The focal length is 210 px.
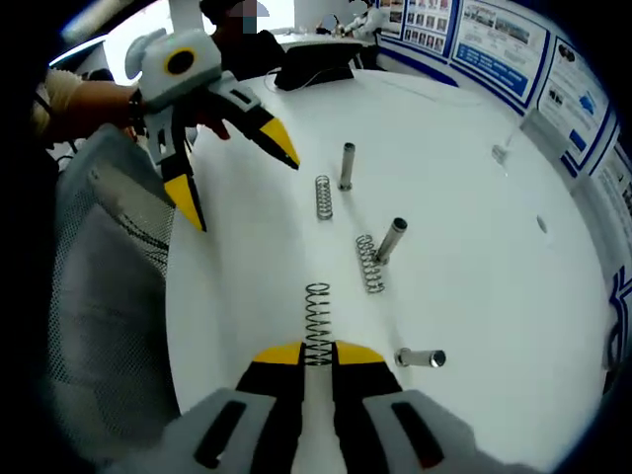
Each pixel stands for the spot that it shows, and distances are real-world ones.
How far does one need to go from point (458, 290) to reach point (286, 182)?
8.96 inches

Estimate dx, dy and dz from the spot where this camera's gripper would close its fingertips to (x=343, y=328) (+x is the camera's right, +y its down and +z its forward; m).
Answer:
(0.015, 0.008, 0.036)

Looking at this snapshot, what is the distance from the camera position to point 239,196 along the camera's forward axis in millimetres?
231

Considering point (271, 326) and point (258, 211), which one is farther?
point (258, 211)

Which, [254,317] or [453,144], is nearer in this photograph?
[254,317]

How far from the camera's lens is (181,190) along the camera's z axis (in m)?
0.13

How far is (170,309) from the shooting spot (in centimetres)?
16.4

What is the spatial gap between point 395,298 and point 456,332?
0.07 m

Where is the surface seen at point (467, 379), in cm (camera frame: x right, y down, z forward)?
(14.3, 13.1, 13.0)

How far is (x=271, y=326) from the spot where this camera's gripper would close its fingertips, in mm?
59

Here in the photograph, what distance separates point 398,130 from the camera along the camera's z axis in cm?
30.8

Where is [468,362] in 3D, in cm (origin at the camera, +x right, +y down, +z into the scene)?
(14.4, 11.6, 13.9)

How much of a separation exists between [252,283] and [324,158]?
0.603 feet

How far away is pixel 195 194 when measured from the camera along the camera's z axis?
134 millimetres

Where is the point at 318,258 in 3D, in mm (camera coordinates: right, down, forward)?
(-1, 13, 192)

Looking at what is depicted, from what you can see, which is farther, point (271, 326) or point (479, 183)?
point (479, 183)

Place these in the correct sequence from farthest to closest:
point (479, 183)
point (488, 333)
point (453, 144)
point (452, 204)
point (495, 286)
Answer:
point (453, 144) > point (479, 183) > point (452, 204) > point (495, 286) > point (488, 333)

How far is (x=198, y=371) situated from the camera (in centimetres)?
13.8

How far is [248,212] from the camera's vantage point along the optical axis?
21.8cm

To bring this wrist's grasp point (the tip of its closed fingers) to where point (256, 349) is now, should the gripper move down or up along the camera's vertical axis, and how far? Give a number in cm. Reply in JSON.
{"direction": "down", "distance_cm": 2.6}

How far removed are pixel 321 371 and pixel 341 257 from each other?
10.4 cm

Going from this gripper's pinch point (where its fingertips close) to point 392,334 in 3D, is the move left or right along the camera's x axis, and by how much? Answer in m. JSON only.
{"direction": "right", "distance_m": 0.058}

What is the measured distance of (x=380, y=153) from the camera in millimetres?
270

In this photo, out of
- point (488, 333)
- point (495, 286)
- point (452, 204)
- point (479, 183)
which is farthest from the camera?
point (479, 183)

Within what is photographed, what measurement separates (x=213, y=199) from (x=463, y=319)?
309 mm

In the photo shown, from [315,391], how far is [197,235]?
7.72 inches

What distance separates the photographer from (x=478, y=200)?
0.23 metres
